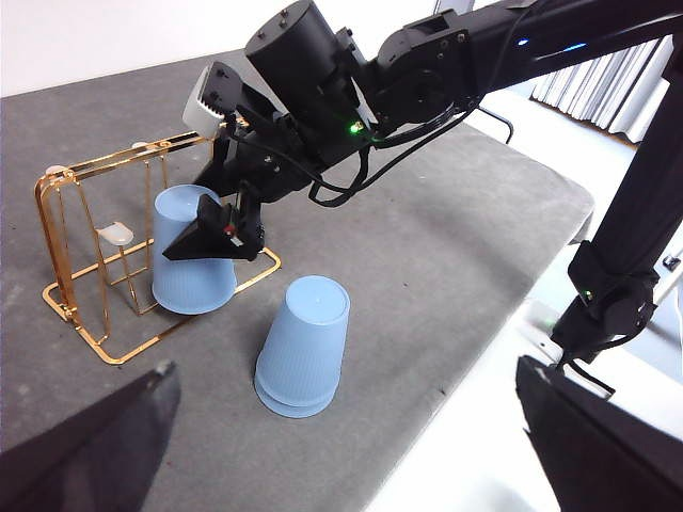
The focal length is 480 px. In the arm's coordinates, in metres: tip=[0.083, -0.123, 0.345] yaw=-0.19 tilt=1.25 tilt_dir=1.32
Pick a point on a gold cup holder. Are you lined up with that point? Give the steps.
Gold cup holder: pixel (64, 256)
Spot straight below the gripper: below the picture
Error right in the picture ≈ -0.219 m
Error up in the picture ≈ 0.258 m
Picture right, in the arm's axes = (cos(yaw), sin(yaw)) = (cos(-0.19), sin(-0.19)) = (0.982, -0.189)
Picture up, in the arm's axes = (-sin(yaw), cos(yaw)) = (0.189, 0.982)
Move = error right × picture right + error up × picture up = -0.219 × (0.982, -0.189) + 0.258 × (0.189, 0.982) = (-0.166, 0.295) m
Goal = tip + move = (0.083, -0.123) + (-0.166, 0.295) = (-0.083, 0.172) m
Length of the move = √((-0.166)² + 0.295²) = 0.338 m
Lined up (within 0.02 m)? 0.338 ≥ 0.02, so no
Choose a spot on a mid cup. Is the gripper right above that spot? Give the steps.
Mid cup: pixel (192, 272)
Spot straight below the gripper: below the picture
Error right in the picture ≈ -0.110 m
Error up in the picture ≈ 0.269 m
Picture right, in the arm's axes = (cos(yaw), sin(yaw)) = (cos(-0.19), sin(-0.19)) = (0.982, -0.189)
Picture up, in the arm's axes = (-sin(yaw), cos(yaw)) = (0.189, 0.982)
Move = error right × picture right + error up × picture up = -0.110 × (0.982, -0.189) + 0.269 × (0.189, 0.982) = (-0.057, 0.285) m
Goal = tip + move = (0.083, -0.123) + (-0.057, 0.285) = (0.026, 0.162) m
Length of the move = √((-0.057)² + 0.285²) = 0.291 m
Lined up (within 0.02 m)? 0.291 ≥ 0.02, so no
